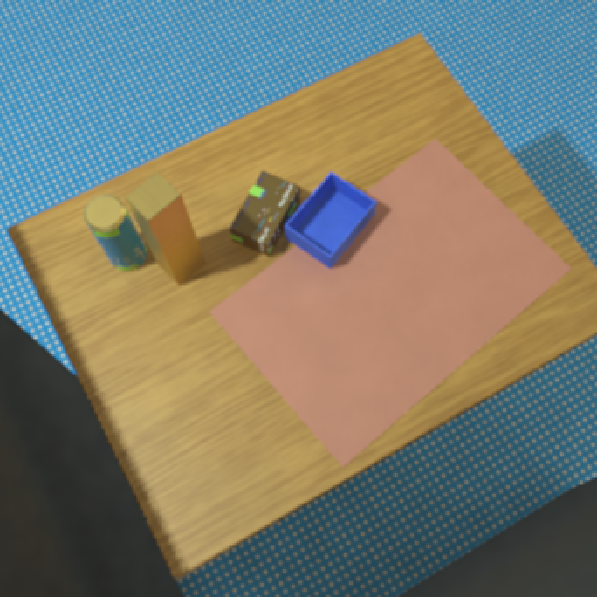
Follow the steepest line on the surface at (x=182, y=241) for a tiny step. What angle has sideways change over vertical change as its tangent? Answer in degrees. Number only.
0
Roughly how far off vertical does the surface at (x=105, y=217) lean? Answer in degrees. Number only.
88
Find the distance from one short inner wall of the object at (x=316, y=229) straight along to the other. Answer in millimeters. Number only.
104
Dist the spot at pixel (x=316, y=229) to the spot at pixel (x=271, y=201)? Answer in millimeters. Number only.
79
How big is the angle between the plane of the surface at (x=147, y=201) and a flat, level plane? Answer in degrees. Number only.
1
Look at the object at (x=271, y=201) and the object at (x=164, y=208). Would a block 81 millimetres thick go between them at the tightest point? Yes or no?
No
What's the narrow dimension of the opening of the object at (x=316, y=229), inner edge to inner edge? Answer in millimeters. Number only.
76
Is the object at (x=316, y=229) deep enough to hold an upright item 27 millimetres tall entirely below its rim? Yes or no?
Yes
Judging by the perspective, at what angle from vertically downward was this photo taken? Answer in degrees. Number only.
21
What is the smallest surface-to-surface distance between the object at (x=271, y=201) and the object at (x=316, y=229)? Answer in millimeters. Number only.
8
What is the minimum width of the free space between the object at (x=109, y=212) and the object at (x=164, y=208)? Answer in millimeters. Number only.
20
